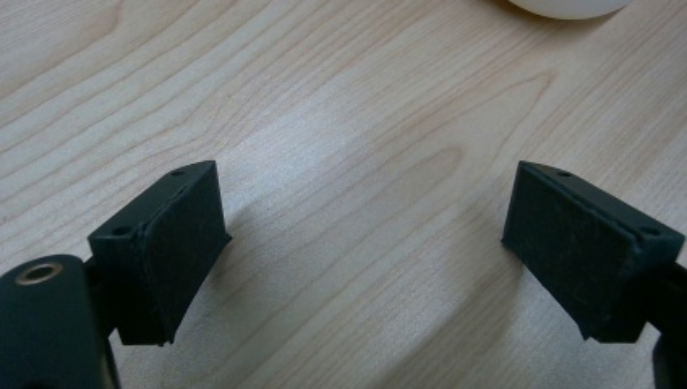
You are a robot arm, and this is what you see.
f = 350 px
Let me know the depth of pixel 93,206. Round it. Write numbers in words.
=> eleven centimetres
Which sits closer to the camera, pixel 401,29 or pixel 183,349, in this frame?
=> pixel 183,349
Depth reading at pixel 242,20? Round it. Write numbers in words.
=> fourteen centimetres
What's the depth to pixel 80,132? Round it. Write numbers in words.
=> twelve centimetres
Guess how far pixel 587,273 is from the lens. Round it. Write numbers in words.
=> seven centimetres
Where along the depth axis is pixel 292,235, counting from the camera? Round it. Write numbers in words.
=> ten centimetres
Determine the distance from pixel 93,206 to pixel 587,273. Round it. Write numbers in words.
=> thirteen centimetres
